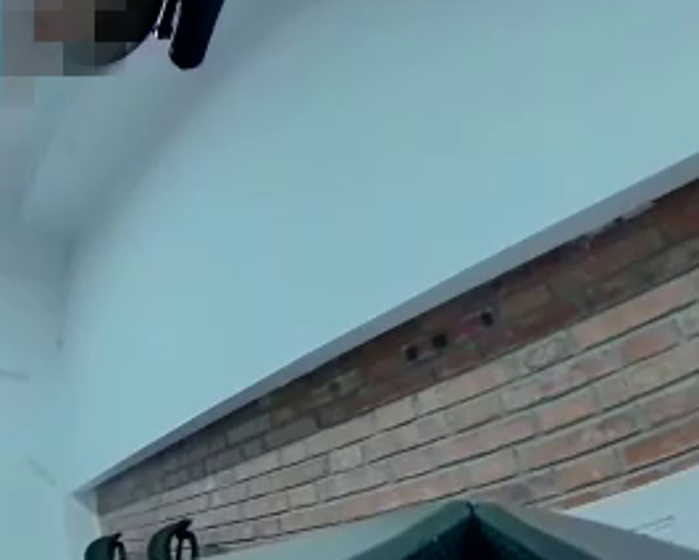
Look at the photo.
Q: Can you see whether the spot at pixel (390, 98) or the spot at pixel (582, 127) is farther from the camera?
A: The more distant is the spot at pixel (390, 98).
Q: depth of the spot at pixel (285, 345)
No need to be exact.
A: Maybe 96 centimeters.
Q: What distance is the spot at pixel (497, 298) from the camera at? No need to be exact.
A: I'd estimate 77 centimeters.
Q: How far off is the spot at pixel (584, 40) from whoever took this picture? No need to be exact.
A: 64 centimeters, roughly.
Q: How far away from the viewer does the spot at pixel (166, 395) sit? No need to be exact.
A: 131 centimeters or so.
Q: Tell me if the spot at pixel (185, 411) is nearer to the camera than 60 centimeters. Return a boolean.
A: False
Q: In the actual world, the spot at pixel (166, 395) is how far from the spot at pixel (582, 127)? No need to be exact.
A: 140 centimeters
